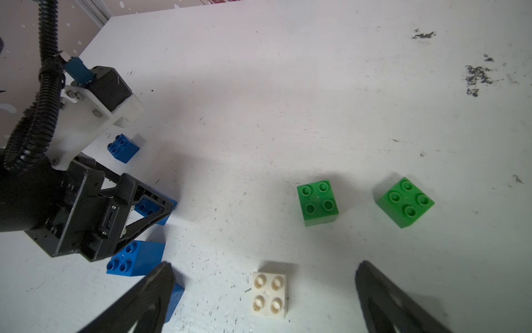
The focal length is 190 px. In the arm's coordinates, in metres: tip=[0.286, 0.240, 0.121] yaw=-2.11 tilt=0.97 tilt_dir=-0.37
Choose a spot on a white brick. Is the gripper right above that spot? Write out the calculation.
White brick: pixel (269, 294)
Where the gripper would land: (292, 270)
Gap right in the image ≈ -0.019 m
Gap up in the image ≈ -0.018 m
Image right, in the arm's axes = (cos(yaw), sin(yaw)) = (cos(-2.11), sin(-2.11)) = (-0.513, -0.858)
Image up, in the arm's axes = (-sin(yaw), cos(yaw)) = (0.858, -0.513)
Move = gap right * image right + gap up * image up = -0.019 * (-0.513, -0.858) + (-0.018) * (0.858, -0.513) = (-0.006, 0.026) m
Target = tip + move = (0.286, 0.240) + (-0.006, 0.026) = (0.280, 0.266) m
Length of the move = sqrt((-0.006)^2 + 0.026^2) = 0.027 m
Lined up (within 0.02 m)? 0.027 >= 0.02, so no
